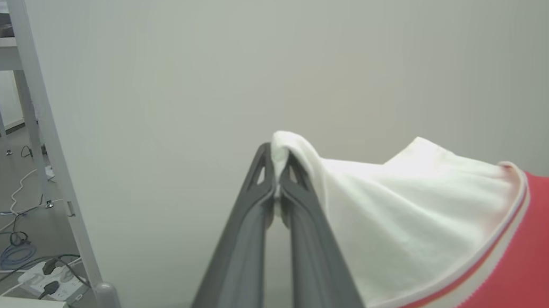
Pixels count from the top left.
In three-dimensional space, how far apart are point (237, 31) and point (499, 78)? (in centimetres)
51.1 cm
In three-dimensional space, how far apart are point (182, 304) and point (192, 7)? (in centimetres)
62.0 cm
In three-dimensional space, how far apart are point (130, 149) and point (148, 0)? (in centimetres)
24.9 cm
